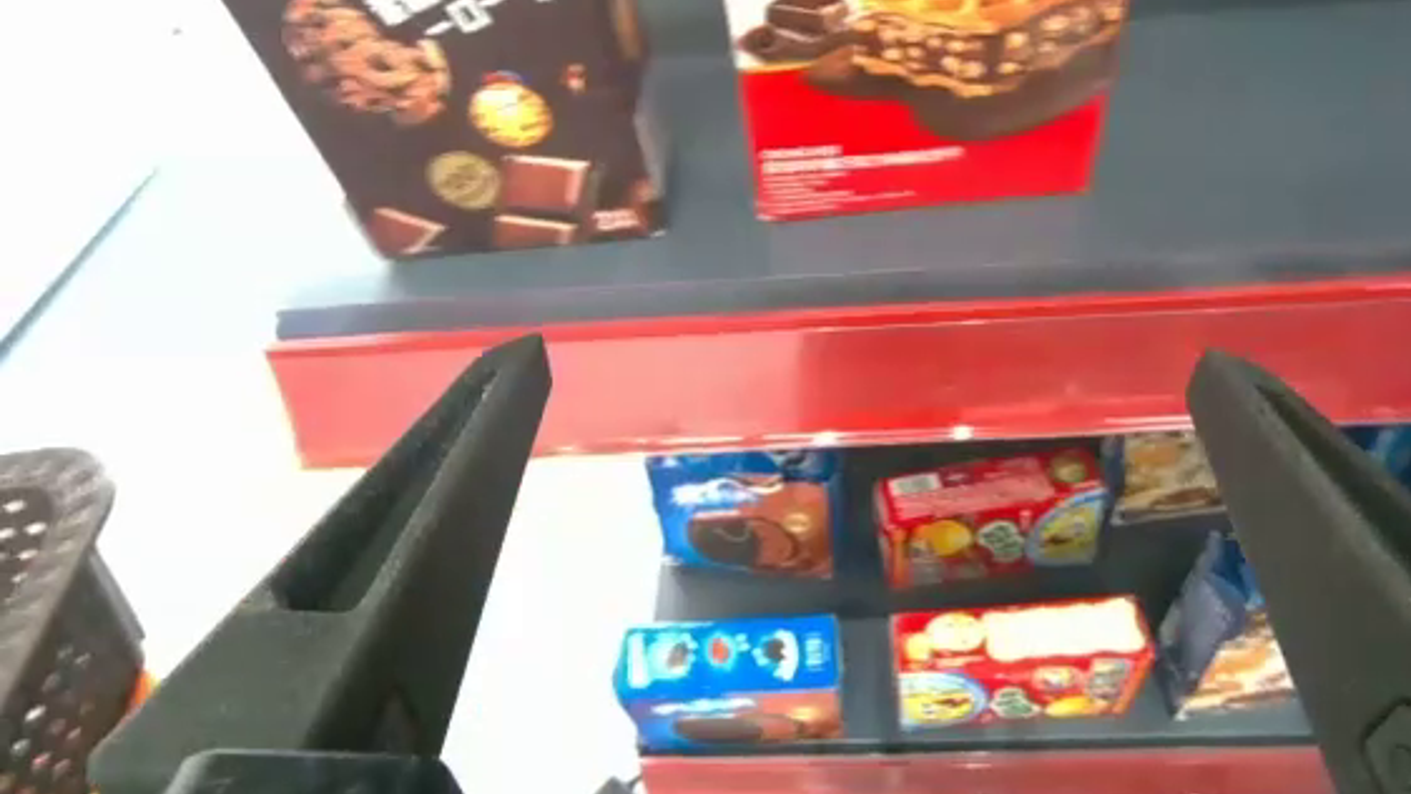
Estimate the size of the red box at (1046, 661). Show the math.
True size ~ 14.5 cm
Edge pixels: (898, 673), (1150, 653)
Size in the image = sqrt((1150 - 898)**2 + (673 - 653)**2) = 253 px
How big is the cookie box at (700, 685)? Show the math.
True size ~ 13.0 cm
Edge pixels: (616, 690), (839, 677)
Size in the image = sqrt((839 - 616)**2 + (690 - 677)**2) = 223 px
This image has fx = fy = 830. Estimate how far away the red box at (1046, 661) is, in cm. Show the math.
Depth = focal length * true size / size in the image = 830 * 14.5 / 253 = 47.6 cm
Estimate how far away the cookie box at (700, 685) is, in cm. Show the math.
Depth = focal length * true size / size in the image = 830 * 13.0 / 223 = 48.4 cm
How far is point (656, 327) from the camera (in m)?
0.233
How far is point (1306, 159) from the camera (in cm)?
24.7
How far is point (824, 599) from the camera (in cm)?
57.6
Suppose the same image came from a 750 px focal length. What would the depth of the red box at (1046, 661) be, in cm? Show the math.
Depth = focal length * true size / size in the image = 750 * 14.5 / 253 = 43.0 cm
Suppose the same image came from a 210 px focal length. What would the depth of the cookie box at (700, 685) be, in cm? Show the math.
Depth = focal length * true size / size in the image = 210 * 13.0 / 223 = 12.2 cm
